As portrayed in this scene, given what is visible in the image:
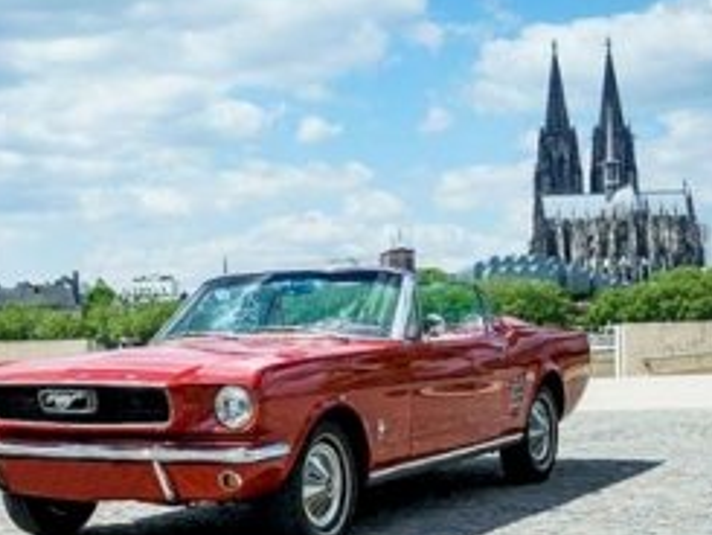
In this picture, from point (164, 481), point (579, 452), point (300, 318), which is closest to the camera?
point (164, 481)

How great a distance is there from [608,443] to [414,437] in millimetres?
5654

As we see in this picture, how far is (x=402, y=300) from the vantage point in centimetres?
747

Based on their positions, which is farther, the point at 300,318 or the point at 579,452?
the point at 579,452

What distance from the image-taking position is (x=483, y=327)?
8.44 m

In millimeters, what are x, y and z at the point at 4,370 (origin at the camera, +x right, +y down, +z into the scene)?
(-1885, 551, 6431)

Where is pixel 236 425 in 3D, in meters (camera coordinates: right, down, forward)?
(-0.57, 0.75, 5.76)

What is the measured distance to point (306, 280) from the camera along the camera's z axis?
777 cm

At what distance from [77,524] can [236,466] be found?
1.93 m

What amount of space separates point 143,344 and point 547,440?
3.46m

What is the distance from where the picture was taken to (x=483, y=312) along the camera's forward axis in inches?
341

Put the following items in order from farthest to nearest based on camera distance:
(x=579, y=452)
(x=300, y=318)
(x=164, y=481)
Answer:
(x=579, y=452) > (x=300, y=318) > (x=164, y=481)

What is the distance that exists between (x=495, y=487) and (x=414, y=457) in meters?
2.13

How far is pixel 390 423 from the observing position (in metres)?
6.90

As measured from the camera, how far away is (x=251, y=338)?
7.13 meters

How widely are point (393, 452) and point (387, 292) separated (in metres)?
1.07

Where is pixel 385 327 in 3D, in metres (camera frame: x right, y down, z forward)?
(0.16, 0.35, 7.27)

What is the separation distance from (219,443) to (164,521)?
2152mm

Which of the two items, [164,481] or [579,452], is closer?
[164,481]

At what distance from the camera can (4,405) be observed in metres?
6.36

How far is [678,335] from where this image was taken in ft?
102

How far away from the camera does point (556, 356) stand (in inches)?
377
